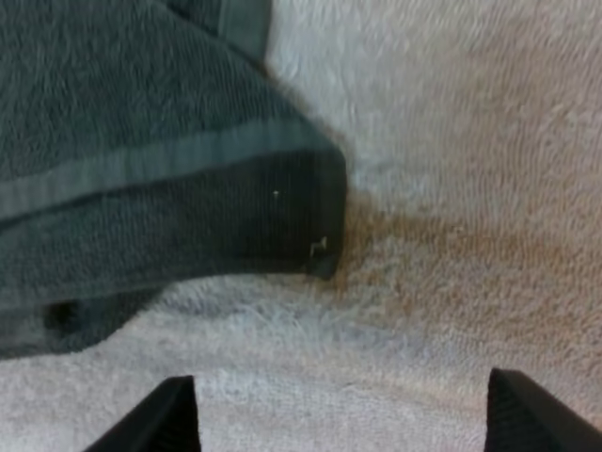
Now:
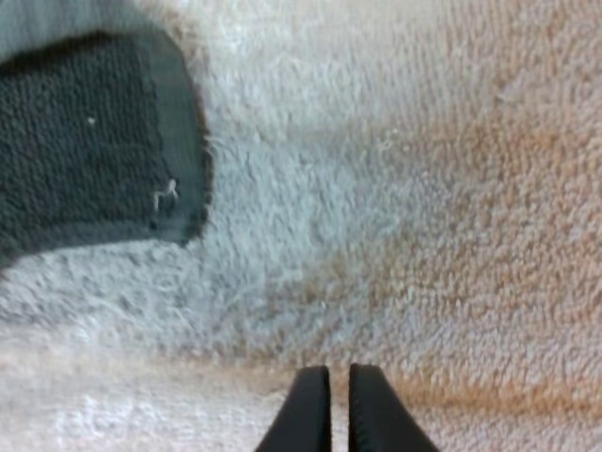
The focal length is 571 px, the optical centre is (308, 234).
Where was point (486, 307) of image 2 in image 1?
[498, 349]
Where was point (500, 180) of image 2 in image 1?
[520, 269]
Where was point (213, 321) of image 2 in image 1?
[319, 331]
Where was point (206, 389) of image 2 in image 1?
[304, 376]
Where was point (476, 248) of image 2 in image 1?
[498, 310]
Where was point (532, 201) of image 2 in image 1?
[538, 286]
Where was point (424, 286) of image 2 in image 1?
[461, 329]
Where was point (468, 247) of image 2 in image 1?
[493, 308]
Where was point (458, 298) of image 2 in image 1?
[481, 341]
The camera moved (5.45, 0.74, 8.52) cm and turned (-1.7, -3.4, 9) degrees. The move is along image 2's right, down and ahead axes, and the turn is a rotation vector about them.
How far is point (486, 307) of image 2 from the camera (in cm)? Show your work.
Match in image 1: (498, 349)
Lens distortion: small
With the camera's turn undone = (498, 349) rotated by (1.7, 3.4, -9) degrees = (550, 300)
Shift in x = 550 - 486 = 64 px
Pixels from centre = 550 - 308 = 242 px
Depth = (focal length * move right - pixels from centre * move ahead) / shift = (571 * 5.45 - 242 * 8.52) / 64 = (3111.95 - 2061.84) / 64 = 1050.11 / 64 = 16.4 cm
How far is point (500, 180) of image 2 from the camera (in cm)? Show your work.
Match in image 1: (520, 269)
Lens distortion: small
With the camera's turn undone = (520, 269) rotated by (1.7, 3.4, -9) degrees = (561, 216)
Shift in x = 561 - 500 = 61 px
Pixels from centre = 561 - 308 = 253 px
Depth = (focal length * move right - pixels from centre * move ahead) / shift = (571 * 5.45 - 253 * 8.52) / 61 = (3111.95 - 2155.56) / 61 = 956.39 / 61 = 15.7 cm
